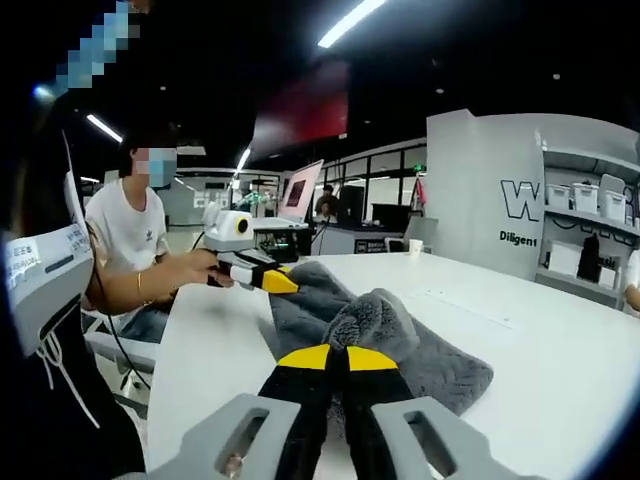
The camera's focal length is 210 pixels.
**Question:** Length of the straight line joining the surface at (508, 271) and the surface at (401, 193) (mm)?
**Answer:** 2585 millimetres

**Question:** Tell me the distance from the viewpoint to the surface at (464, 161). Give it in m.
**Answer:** 2.209 metres

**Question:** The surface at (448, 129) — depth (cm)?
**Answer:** 227.9 centimetres

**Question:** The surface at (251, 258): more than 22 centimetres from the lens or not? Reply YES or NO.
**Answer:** YES

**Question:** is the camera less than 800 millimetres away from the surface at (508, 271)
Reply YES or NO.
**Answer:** NO

